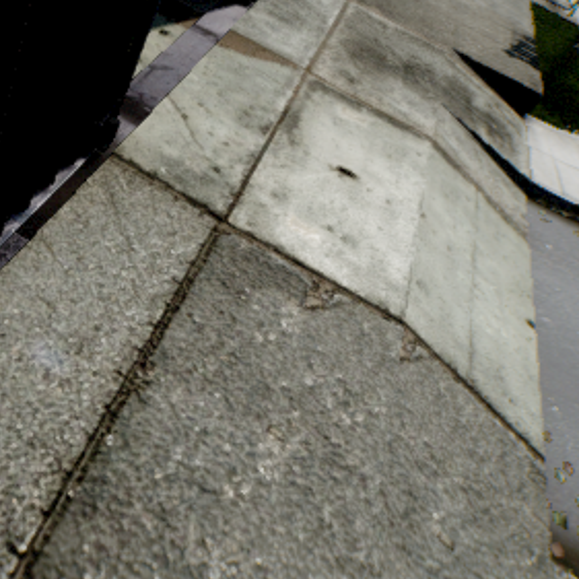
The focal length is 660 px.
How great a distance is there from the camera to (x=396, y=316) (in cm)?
766

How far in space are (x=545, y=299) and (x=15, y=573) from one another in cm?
871

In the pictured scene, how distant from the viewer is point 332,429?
243 inches

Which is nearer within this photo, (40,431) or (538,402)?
(40,431)

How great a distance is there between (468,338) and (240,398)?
12.1 ft

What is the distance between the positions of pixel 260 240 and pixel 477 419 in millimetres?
2955

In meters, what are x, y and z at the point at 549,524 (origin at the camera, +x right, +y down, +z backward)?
(2.52, 2.36, -7.77)

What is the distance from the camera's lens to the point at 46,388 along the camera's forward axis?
4.96 metres

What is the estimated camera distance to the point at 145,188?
7040 mm

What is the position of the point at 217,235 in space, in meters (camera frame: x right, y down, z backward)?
(-0.81, -0.59, -7.10)

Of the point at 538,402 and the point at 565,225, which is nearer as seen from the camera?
the point at 538,402

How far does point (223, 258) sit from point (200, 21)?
206 inches

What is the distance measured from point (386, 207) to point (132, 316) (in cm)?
438

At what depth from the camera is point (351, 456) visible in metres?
6.08

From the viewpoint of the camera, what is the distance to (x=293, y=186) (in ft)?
27.6

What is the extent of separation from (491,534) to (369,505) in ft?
4.84

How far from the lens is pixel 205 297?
21.1ft

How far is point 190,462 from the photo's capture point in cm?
523

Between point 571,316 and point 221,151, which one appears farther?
point 571,316

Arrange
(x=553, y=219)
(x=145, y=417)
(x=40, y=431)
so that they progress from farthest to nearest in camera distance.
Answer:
1. (x=553, y=219)
2. (x=145, y=417)
3. (x=40, y=431)

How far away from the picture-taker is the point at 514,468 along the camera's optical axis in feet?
25.6

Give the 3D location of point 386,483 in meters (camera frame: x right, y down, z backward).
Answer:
(0.74, 1.62, -6.11)

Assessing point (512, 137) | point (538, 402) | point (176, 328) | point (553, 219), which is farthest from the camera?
point (512, 137)
